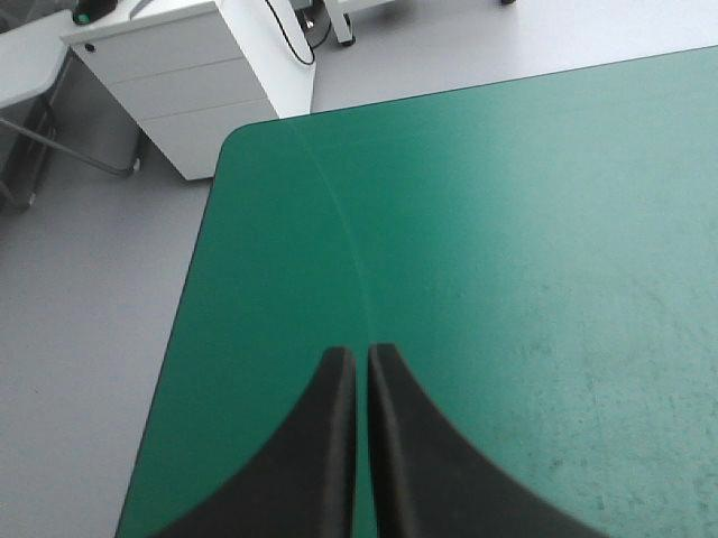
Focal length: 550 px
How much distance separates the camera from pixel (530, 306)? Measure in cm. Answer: 40.9
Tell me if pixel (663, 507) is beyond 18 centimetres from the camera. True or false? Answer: true
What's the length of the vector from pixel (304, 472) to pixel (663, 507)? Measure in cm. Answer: 34.8
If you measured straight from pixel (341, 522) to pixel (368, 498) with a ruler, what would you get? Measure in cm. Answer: 33.8
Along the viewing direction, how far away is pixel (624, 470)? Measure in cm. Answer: 34.8
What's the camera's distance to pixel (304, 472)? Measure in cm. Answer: 7.2
